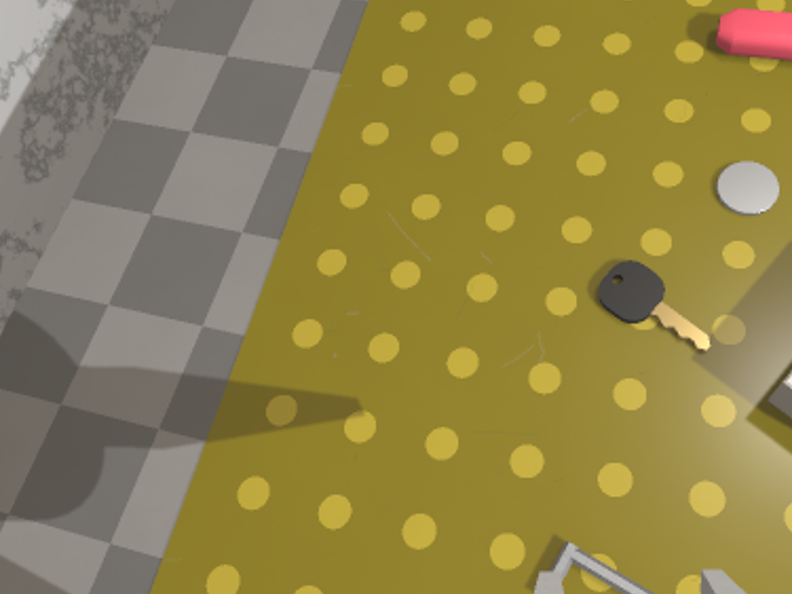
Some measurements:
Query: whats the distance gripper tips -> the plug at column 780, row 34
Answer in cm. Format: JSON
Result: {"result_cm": 23.8}
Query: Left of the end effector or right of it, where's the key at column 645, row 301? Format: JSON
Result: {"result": "right"}
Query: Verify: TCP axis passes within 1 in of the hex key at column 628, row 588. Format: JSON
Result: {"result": false}
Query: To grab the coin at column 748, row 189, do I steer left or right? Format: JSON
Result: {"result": "right"}
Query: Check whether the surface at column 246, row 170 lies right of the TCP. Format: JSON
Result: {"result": false}
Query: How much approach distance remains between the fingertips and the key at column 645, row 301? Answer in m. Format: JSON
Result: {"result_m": 0.126}
